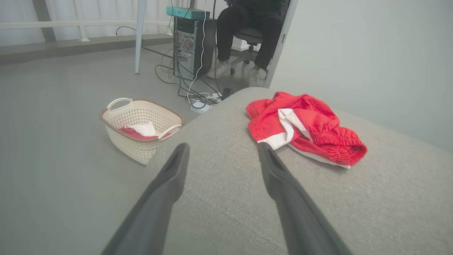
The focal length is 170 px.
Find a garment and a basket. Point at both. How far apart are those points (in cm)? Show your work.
Garment: pixel (323, 141), depth ~ 28.1 cm
Basket: pixel (142, 112), depth ~ 85.5 cm
Offset across the image ~ 58.7 cm
Depth offset = 85.5 - 28.1 = 57.4 cm
Straight-line distance = sqrt(offset across the image**2 + depth offset**2) = sqrt(58.7**2 + 57.4**2) = 82.1 cm
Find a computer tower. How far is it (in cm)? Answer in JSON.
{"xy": [188, 31], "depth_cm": 130.9}
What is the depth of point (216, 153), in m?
0.28
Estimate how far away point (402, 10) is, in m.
0.54
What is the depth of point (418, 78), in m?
0.60
